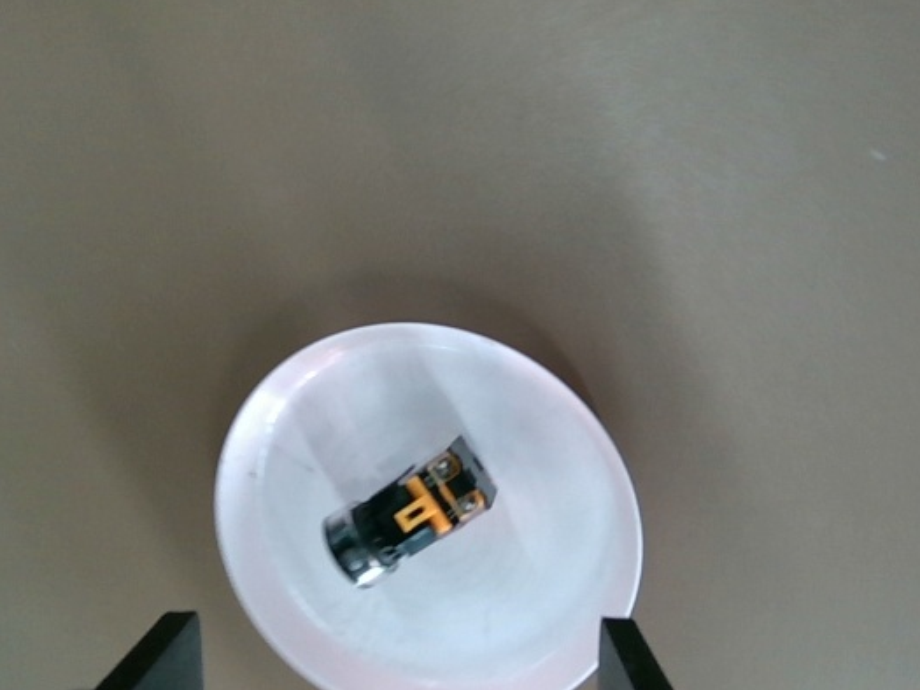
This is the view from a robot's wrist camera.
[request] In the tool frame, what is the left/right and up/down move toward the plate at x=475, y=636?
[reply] 2.3 centimetres right, 7.0 centimetres down
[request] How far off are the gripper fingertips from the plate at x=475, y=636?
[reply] 15.5 centimetres
